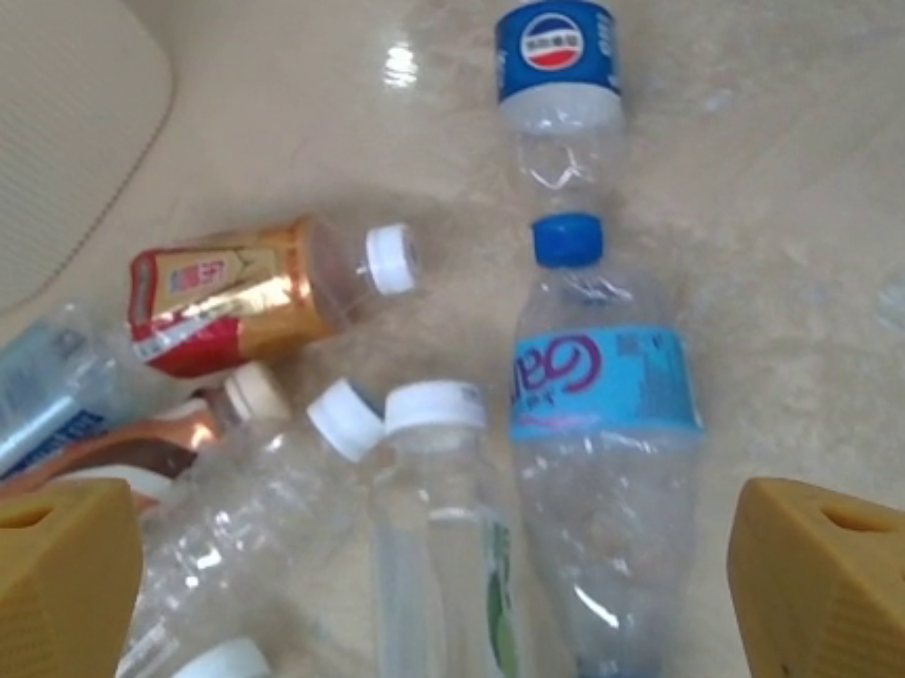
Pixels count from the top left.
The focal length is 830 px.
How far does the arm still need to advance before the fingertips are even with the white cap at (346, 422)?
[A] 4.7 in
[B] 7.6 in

[B]

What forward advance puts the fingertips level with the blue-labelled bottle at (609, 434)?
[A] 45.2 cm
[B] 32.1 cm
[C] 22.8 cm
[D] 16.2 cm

[D]

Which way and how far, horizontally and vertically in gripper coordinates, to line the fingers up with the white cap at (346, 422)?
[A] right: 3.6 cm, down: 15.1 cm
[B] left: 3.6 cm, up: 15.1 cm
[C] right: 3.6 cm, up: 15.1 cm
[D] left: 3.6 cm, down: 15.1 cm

[D]

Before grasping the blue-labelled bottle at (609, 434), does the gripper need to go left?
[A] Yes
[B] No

[B]

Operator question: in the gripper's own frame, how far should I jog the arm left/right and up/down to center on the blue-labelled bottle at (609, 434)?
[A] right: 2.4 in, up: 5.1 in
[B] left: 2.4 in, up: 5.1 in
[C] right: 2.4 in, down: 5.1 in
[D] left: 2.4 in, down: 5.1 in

[C]

